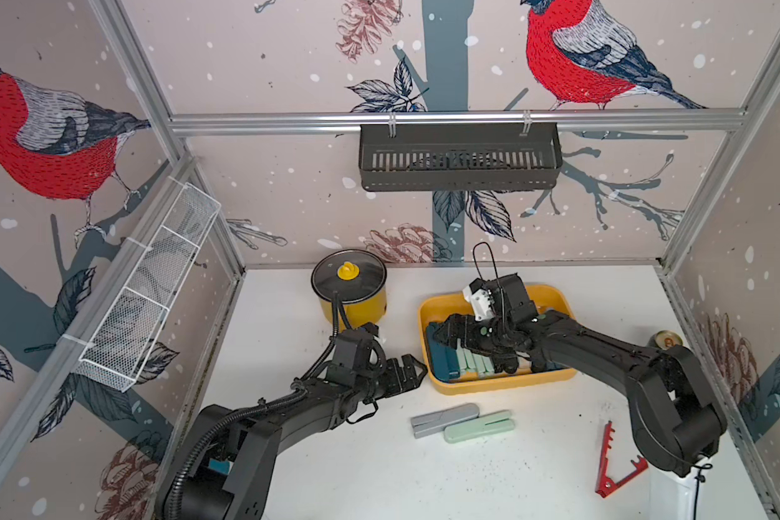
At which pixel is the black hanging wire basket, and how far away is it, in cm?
(423, 157), 108.2 cm
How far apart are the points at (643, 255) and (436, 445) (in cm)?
80.2
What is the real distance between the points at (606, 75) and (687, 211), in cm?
44.3
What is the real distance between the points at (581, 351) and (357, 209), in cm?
71.6
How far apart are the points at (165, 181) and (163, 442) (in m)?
0.543
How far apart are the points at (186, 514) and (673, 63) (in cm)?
108.3
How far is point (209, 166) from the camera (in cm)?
103.8
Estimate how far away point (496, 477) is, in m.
0.868
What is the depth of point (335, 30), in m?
0.842
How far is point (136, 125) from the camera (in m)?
0.885
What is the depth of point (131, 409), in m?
0.859
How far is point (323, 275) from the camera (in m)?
1.064
